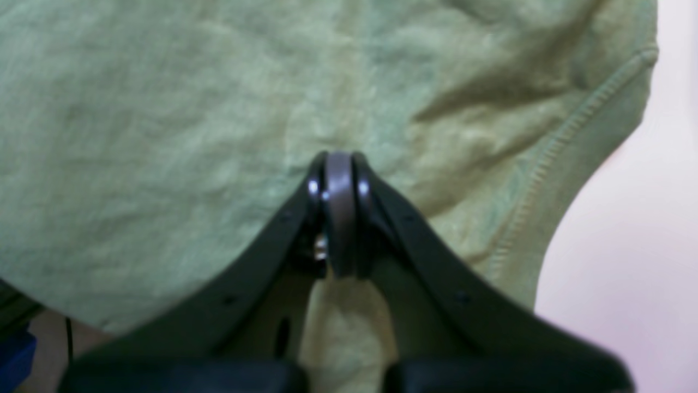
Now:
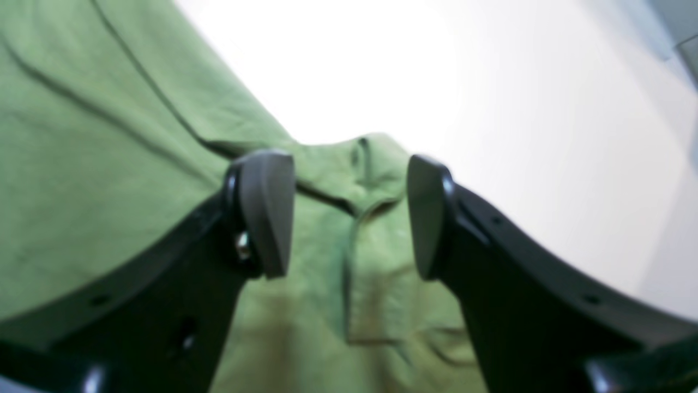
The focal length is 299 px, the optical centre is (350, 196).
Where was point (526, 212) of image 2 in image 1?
out of view
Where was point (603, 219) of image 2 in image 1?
out of view
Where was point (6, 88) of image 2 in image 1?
out of view
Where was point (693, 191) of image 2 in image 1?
out of view
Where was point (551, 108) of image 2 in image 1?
out of view
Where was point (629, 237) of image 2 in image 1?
out of view
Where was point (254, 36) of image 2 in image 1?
out of view
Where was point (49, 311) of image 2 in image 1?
on the gripper
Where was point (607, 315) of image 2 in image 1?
on the gripper
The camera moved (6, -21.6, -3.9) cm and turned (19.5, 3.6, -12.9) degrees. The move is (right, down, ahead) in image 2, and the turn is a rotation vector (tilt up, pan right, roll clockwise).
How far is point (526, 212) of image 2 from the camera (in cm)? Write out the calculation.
In image 1: out of view, so can't triangulate
Depth by eye: about 25.5 cm
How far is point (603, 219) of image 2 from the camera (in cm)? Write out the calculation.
In image 1: out of view, so can't triangulate
Depth by eye: about 27.7 cm
